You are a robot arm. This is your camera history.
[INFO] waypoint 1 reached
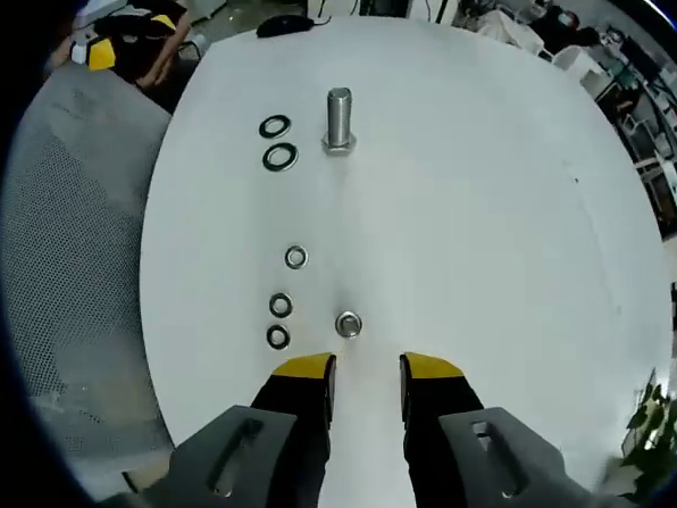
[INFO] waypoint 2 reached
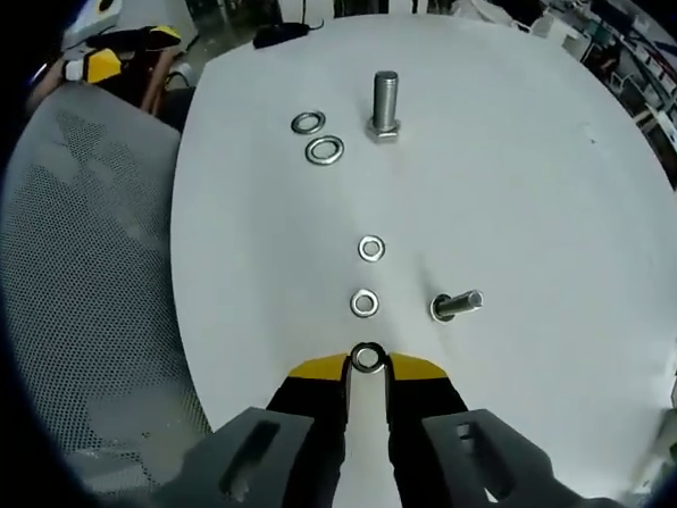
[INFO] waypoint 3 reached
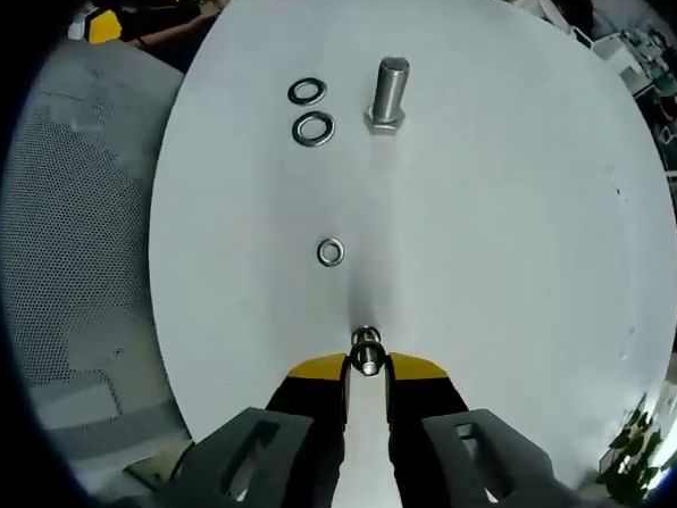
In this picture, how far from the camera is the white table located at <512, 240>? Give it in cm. approximately 16.2 centimetres
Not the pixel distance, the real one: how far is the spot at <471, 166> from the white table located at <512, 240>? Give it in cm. approximately 7.2 centimetres
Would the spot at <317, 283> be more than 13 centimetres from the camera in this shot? yes
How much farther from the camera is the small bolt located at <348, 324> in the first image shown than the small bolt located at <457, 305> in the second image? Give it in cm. 6.5 centimetres
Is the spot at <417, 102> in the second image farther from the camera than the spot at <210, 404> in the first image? yes
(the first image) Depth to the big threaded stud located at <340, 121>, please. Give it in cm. approximately 18.0 centimetres
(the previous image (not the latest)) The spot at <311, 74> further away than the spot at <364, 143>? yes
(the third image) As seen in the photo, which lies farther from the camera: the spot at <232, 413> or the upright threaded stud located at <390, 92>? the spot at <232, 413>
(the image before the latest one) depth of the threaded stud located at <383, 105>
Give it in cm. approximately 16.7 centimetres
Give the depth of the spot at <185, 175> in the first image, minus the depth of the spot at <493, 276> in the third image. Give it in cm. 6.1 centimetres
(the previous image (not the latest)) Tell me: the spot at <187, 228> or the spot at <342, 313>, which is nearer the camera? the spot at <342, 313>
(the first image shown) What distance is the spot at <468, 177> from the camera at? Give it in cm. approximately 21.4 centimetres
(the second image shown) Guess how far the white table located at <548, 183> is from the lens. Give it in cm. approximately 17.3 centimetres
